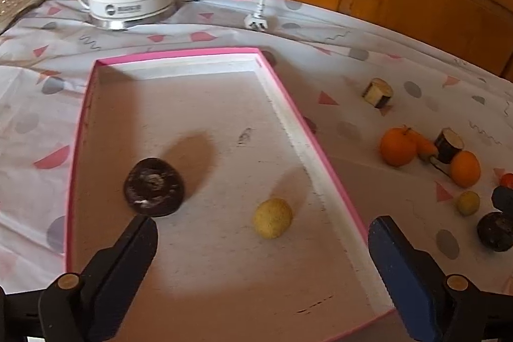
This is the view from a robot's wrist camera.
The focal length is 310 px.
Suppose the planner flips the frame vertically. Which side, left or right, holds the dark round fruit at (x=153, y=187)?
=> Left.
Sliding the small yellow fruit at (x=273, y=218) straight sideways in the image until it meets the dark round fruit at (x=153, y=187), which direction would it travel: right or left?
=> Left.
